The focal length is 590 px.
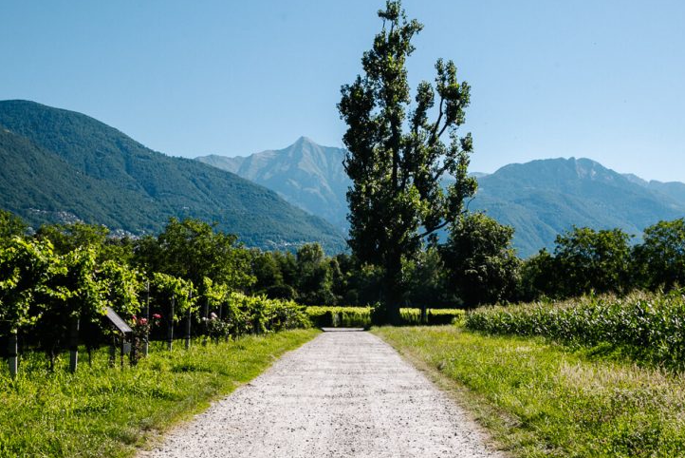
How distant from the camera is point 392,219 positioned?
50.8 metres

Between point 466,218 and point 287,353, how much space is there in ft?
132

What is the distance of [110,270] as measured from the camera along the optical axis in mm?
15868

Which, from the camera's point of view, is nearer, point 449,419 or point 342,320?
point 449,419

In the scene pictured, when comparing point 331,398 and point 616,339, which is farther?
point 616,339

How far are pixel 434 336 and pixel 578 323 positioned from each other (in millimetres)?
9076

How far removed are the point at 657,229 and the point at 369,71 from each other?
37.0 m

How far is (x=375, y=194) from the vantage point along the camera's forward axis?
51.5 meters

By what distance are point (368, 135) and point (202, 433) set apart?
45.1m

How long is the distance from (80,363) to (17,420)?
9236 mm

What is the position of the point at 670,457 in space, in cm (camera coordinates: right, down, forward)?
(342, 237, 620)

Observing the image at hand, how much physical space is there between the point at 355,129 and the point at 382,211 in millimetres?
7713

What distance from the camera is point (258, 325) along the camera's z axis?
35361 mm

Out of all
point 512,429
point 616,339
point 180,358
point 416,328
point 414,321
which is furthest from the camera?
point 414,321

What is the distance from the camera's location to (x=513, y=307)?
3710 centimetres

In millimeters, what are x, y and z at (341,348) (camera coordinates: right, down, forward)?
(-52, 5582, 28035)

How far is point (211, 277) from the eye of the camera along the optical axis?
131 feet

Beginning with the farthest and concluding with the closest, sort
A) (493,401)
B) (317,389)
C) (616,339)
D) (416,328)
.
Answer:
(416,328)
(616,339)
(317,389)
(493,401)

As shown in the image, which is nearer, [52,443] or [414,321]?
[52,443]

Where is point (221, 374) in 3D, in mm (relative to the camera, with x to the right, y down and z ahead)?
(-2906, 3499, 14436)

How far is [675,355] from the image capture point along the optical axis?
51.3 ft

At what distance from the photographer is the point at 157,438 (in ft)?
26.4

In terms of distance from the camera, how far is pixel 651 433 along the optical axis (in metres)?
7.05
